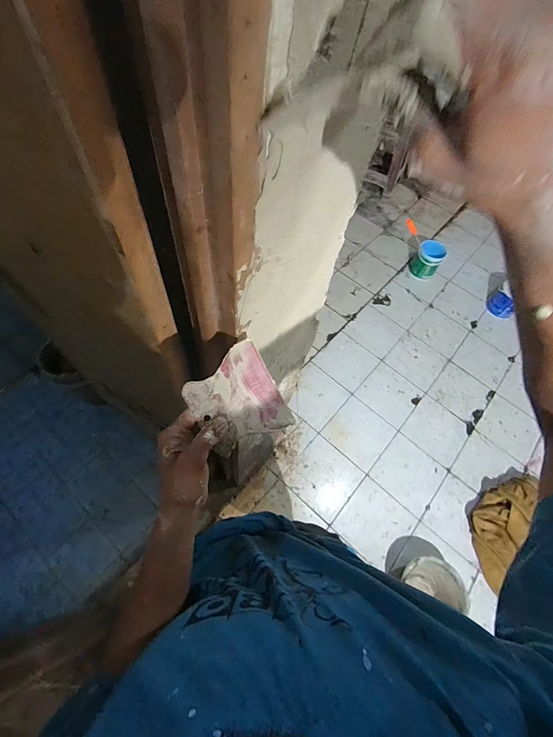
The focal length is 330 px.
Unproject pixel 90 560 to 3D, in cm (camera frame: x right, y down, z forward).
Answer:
(-74.7, 77.1, 132.0)

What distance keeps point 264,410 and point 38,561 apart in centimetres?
145.4

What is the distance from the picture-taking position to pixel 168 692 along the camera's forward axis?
23.1 centimetres

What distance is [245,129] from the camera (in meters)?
0.224

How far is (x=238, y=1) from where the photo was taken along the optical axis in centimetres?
17.0

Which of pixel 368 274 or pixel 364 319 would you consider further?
pixel 368 274

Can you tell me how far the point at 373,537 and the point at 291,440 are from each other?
55.1cm

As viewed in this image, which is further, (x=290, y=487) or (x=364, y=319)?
(x=364, y=319)

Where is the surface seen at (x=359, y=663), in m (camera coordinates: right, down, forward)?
(0.056, 0.197, 0.220)

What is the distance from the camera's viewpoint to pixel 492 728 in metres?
0.174

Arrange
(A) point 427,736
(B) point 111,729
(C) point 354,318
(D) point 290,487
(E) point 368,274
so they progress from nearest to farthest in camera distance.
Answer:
(A) point 427,736
(B) point 111,729
(D) point 290,487
(C) point 354,318
(E) point 368,274

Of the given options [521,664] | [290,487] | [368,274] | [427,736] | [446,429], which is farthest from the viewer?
[368,274]

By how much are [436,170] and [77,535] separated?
169.0cm

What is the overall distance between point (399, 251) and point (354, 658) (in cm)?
250.5

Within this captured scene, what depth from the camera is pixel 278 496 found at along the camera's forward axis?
4.889ft

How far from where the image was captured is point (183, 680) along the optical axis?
0.236 meters

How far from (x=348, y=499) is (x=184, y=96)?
155.7 cm

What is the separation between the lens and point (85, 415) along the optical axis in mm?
1497

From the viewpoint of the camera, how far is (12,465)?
1.422m

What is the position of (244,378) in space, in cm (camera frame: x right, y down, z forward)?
(-4.0, 1.3, 41.8)

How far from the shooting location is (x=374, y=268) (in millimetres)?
2321

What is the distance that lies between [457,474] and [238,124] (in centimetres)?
180.0
